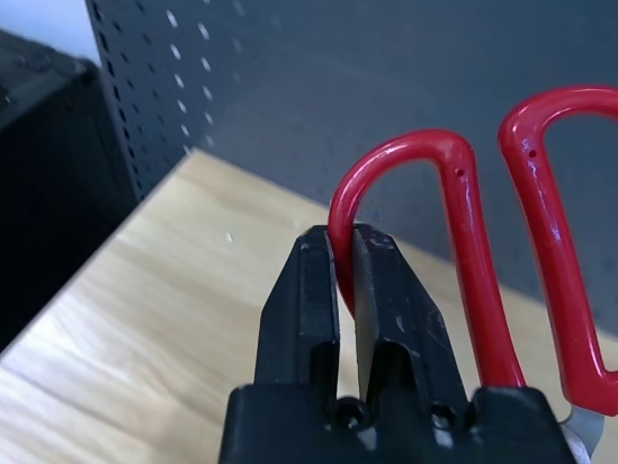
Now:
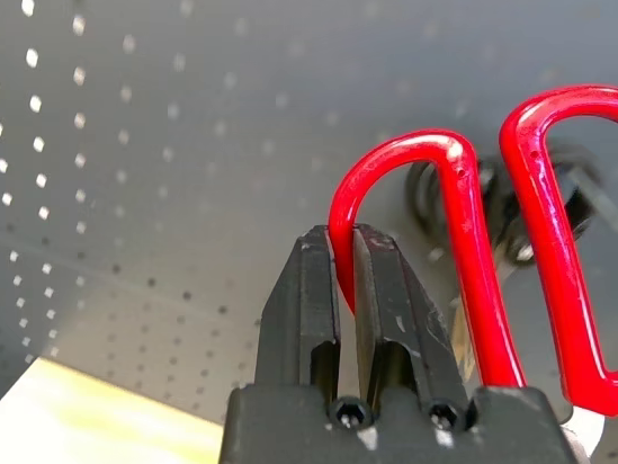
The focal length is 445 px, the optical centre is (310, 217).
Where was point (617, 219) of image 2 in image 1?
out of view
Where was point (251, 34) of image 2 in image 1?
out of view
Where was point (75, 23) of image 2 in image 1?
out of view
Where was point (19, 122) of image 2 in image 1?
out of view
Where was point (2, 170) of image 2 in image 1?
out of view
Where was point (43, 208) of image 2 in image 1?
out of view
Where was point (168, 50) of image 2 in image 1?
out of view
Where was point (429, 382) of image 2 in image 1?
on the gripper
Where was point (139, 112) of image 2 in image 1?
out of view
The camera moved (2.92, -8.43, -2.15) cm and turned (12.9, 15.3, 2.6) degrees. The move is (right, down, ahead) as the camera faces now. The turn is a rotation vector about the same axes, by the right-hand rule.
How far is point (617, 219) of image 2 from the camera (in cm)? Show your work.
Match in image 1: out of view, so can't triangulate
Depth by eye ≈ 19.5 cm
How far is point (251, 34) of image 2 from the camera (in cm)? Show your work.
Match in image 1: out of view, so can't triangulate
Depth by eye ≈ 18.3 cm
